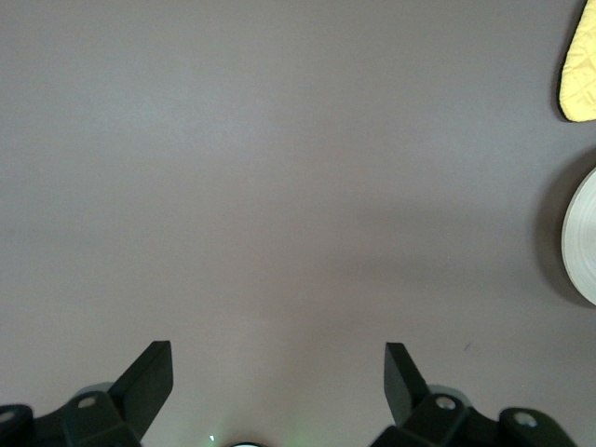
If you stretched a string from pixel column 280, row 308 straight to pixel column 469, row 239, how long would it be?
34.7 centimetres
Tell me the distance between pixel column 564, row 219 and pixel column 416, row 252.
26.1 centimetres
how far away is pixel column 518, row 243 from the camera in this shot
61.9 centimetres
From this vantage point, how far off is pixel column 469, row 239?
61.7 centimetres
Estimate the distance from the camera to pixel column 51, row 218.
60.7 centimetres
